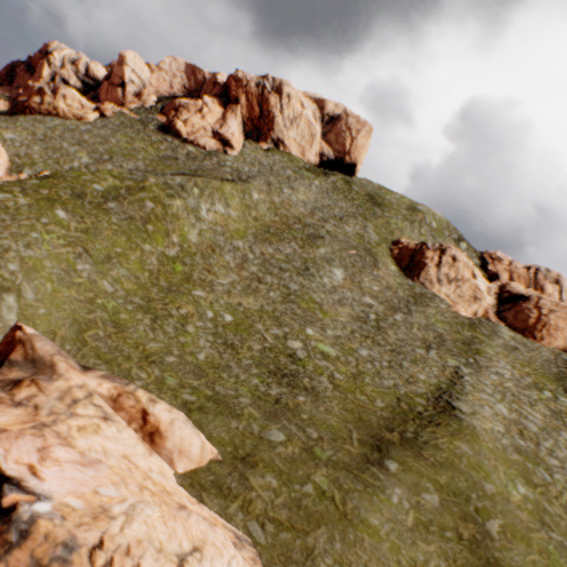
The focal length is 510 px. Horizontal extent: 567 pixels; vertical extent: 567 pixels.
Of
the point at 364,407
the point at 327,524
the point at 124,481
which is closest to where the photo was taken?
the point at 124,481

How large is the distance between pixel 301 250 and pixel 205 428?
34.5m

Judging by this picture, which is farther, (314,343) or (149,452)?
(314,343)

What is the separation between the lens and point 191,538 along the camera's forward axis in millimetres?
12187

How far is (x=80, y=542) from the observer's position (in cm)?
968

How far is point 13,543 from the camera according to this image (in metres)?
9.53

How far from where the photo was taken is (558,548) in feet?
82.4

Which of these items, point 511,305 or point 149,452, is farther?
point 511,305

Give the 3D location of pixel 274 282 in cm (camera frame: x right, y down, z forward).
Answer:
(-89, 20, 4897)

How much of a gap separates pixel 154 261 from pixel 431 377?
24.2 m

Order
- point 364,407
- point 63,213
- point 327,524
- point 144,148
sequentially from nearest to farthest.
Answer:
point 327,524 → point 364,407 → point 63,213 → point 144,148

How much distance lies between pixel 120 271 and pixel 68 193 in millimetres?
9343

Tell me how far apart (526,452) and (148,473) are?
26.5 m

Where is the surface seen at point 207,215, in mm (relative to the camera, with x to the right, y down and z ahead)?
(-7732, -6475, 53259)

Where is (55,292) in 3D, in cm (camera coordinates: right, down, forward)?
(-1403, 66, 3131)

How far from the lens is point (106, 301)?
113 feet

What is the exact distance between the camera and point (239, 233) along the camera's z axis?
180 feet

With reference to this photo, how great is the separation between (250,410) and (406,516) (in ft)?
34.2

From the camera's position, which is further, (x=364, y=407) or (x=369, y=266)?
(x=369, y=266)

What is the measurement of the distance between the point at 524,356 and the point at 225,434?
37.6m

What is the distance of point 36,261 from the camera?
32390 mm

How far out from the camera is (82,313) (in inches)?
1245

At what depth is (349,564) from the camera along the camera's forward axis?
19196 mm
